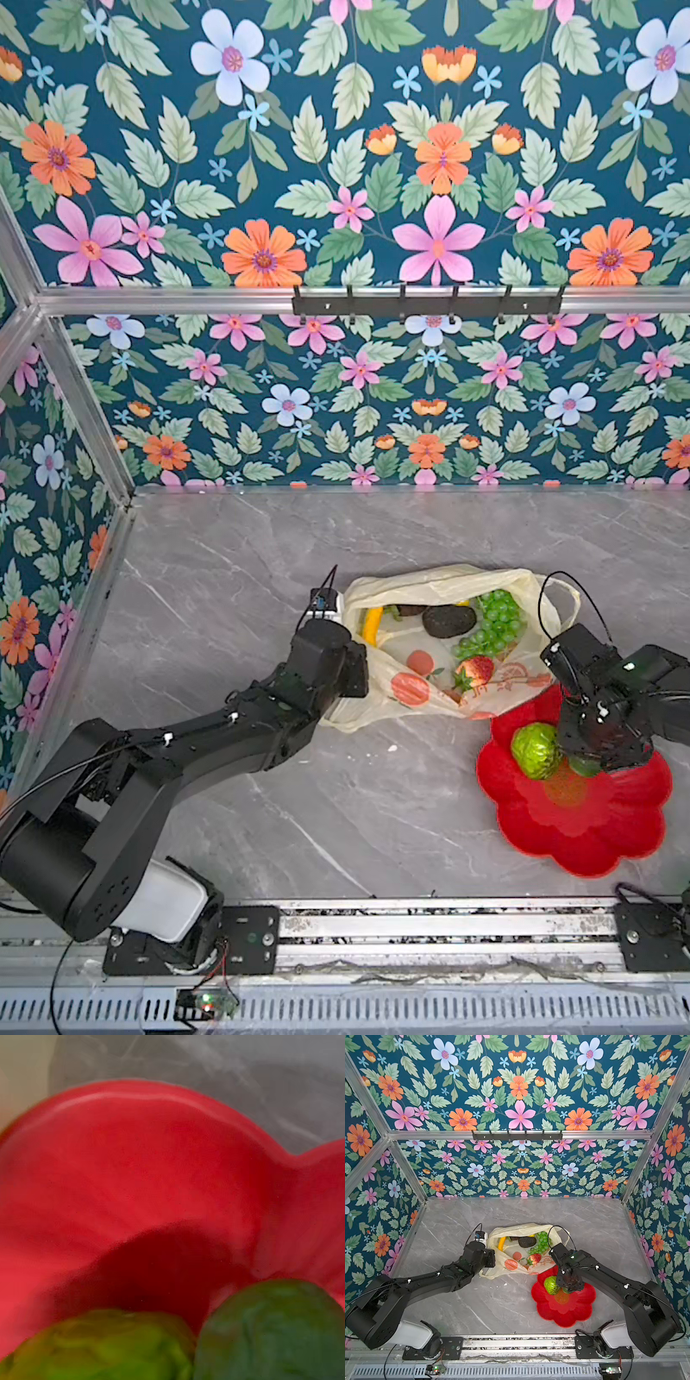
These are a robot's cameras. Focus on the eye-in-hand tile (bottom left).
What's the distance to the spot at pixel x=155, y=1038 from the camera position?
(1) 64 mm
(2) 18 mm
(3) 34 mm
(4) 119 mm
(4)
I need the actual distance from the spot at pixel x=197, y=1035 to the spot at pixel x=171, y=1057, not the on-screen one. In mm, please.
13 mm
what is distance of the spot at pixel x=206, y=1324 to the camera
(1) 84 mm
(2) 164 mm
(3) 317 mm
(1)
Tell me the distance from the camera to the spot at pixel x=61, y=1071.
(1) 199 mm
(2) 132 mm
(2)
Depth of the spot at pixel x=171, y=1057 from the viewer?
(1) 39 mm
(2) 68 mm
(3) 207 mm
(4) 119 mm
(4)
the depth at the spot at pixel x=167, y=1074?
(1) 120 mm
(2) 63 mm
(1)
